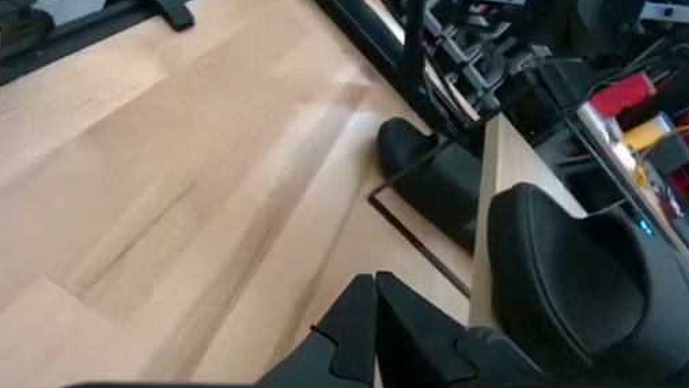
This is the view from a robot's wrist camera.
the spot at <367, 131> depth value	0.490 m
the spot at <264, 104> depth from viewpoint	0.392 m
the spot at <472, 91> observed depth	2.078 m
